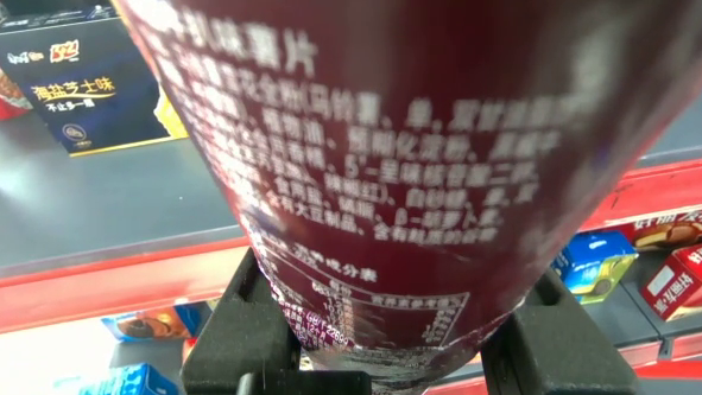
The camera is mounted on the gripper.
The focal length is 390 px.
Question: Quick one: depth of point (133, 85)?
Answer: Looks like 11.8 in.

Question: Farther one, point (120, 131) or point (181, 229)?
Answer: Point (120, 131) is farther.

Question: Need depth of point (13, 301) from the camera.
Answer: Around 9.8 in.

